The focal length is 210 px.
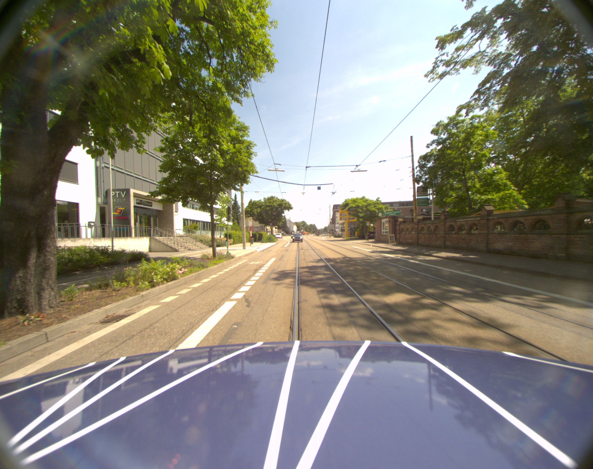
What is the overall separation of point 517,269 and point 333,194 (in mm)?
14938

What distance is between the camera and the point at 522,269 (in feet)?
27.1

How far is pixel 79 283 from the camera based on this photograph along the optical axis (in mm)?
7448

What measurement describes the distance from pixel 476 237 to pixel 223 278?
48.5ft

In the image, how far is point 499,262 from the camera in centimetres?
992

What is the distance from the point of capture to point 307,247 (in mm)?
23097

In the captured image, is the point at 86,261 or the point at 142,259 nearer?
the point at 86,261

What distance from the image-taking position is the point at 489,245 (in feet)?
39.2

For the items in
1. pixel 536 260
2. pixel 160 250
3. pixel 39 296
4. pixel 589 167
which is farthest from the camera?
pixel 160 250

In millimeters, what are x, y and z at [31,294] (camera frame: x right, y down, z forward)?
(-4744, 1019, 3712)

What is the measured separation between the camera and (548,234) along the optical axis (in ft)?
30.0

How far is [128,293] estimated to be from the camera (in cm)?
591

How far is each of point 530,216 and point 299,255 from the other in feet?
41.0

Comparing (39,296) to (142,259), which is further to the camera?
(142,259)

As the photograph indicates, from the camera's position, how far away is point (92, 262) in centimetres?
941

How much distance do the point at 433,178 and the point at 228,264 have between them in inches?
625

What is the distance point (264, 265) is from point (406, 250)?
1201 centimetres

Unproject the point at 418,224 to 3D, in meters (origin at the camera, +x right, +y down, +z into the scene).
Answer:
(11.03, -1.17, 19.01)

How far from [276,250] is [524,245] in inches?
690

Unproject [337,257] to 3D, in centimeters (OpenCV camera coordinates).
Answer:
(253, 134, 1319)

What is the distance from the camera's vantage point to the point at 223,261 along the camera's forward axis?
12263 millimetres

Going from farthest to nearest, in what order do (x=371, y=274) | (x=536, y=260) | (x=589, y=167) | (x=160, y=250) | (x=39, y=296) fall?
(x=160, y=250), (x=589, y=167), (x=536, y=260), (x=371, y=274), (x=39, y=296)
